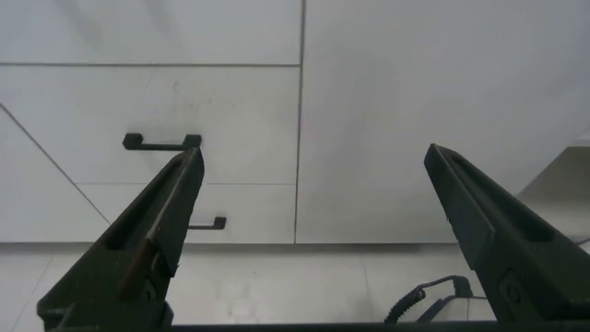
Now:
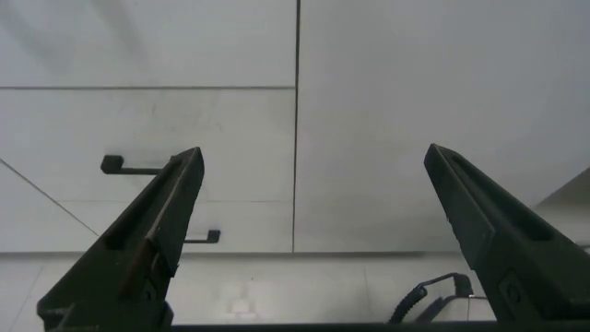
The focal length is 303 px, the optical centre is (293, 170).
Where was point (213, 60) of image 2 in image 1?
[228, 40]
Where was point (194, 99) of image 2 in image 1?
[209, 77]
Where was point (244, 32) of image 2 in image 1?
[257, 14]
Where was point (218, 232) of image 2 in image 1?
[223, 219]
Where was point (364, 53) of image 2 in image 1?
[361, 35]
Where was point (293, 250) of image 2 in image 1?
[295, 241]
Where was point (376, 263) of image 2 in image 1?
[376, 259]
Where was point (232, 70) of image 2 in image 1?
[245, 49]
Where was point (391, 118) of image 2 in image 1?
[386, 98]
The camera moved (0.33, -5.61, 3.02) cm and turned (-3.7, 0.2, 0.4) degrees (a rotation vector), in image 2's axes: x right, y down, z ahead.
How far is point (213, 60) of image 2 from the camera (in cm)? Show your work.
Match in image 1: (228, 40)
Lens distortion: small
Corrected for the turn = (228, 40) rotated by (3.7, -0.2, -0.4) degrees = (224, 17)
Disparity in y = 17 - 60 = -43 px
Pixels from centre = 17 - 170 = -153 px
Depth = (focal length × move down - pixels from centre × move ahead) / disparity = (303 × (-5.61) - (-153) × 3.02) / (-43) = (-1699.83 - (-462.06)) / (-43) = -1237.77 / (-43) = 28.8 cm
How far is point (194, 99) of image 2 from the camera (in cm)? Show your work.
Match in image 1: (209, 77)
Lens distortion: small
Corrected for the turn = (209, 77) rotated by (3.7, -0.2, -0.4) degrees = (205, 56)
Disparity in y = 56 - 99 = -43 px
Pixels from centre = 56 - 170 = -114 px
Depth = (focal length × move down - pixels from centre × move ahead) / disparity = (303 × (-5.61) - (-114) × 3.02) / (-43) = (-1699.83 - (-344.28)) / (-43) = -1355.55 / (-43) = 31.5 cm
